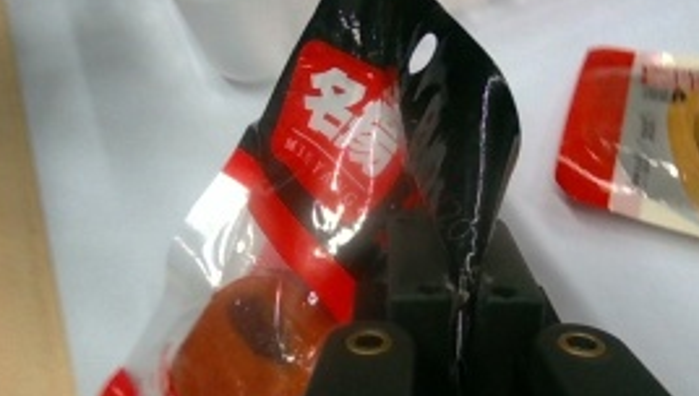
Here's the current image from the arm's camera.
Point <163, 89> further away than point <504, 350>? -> yes
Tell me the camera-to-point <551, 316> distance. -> Its depth is about 3.2 inches.
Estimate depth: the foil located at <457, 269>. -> Around 3.4 inches.
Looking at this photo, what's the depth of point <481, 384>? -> I'd estimate 3.1 inches.
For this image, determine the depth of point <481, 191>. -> 3.7 inches.
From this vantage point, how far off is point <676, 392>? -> Somewhere near 6.2 inches.
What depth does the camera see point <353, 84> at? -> 4.7 inches or so.
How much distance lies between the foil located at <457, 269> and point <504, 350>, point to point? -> It comes to 0.6 inches.
